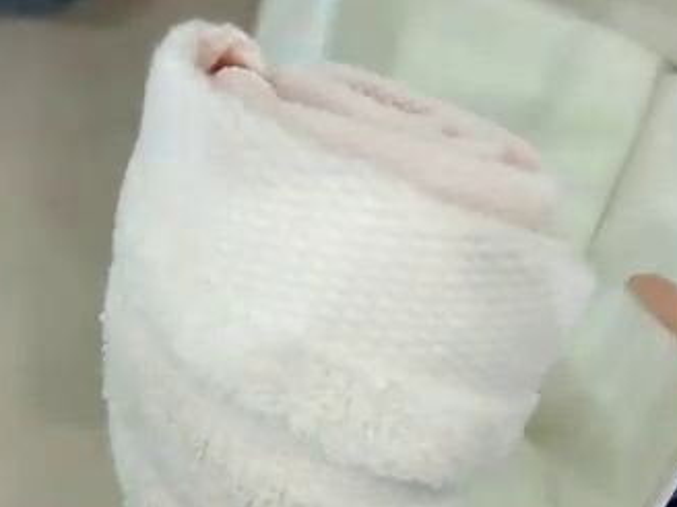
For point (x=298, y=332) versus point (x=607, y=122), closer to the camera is point (x=298, y=332).
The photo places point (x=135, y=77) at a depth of 12.5 inches.
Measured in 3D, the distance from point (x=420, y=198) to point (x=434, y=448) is 1.2 inches.
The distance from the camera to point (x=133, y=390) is 3.8 inches.
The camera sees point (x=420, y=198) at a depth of 3.2 inches.
